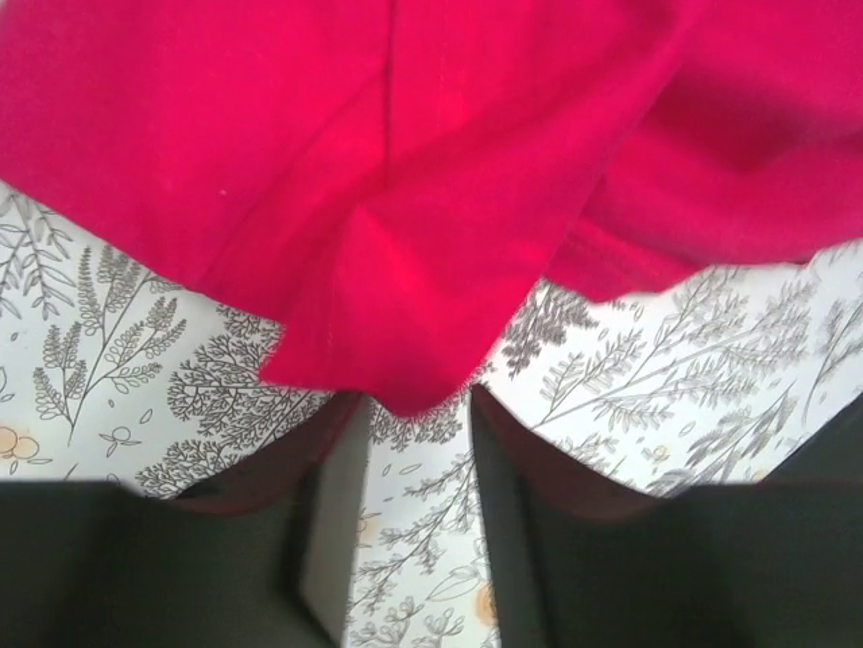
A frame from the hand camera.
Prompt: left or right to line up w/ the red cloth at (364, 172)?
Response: left

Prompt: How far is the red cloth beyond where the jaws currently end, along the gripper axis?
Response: 6.0 centimeters

